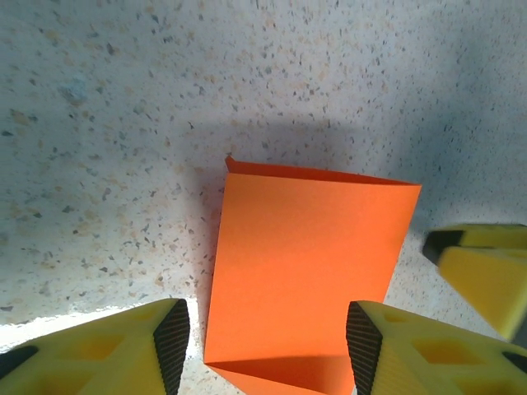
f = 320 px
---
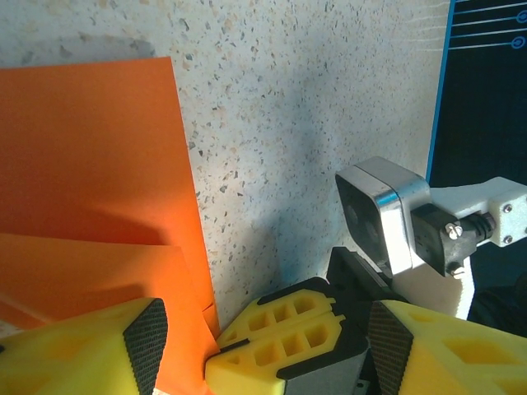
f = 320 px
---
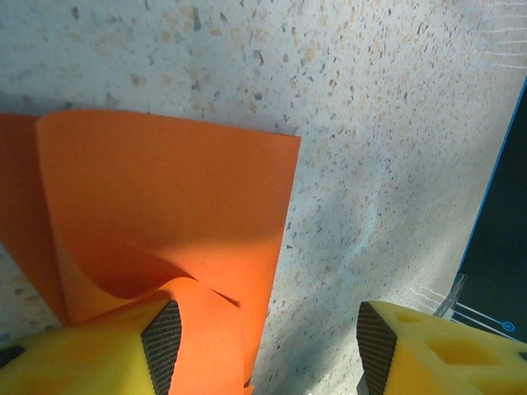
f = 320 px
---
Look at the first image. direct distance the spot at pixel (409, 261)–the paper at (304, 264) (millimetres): 144
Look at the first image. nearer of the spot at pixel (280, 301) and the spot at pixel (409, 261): spot at pixel (280, 301)
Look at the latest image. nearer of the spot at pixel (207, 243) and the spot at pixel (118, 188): spot at pixel (118, 188)
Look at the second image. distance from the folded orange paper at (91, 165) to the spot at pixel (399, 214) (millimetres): 107
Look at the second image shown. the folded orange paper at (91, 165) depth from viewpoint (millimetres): 90
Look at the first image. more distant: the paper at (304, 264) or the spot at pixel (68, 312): paper at (304, 264)
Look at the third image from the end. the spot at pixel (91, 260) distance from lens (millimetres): 120
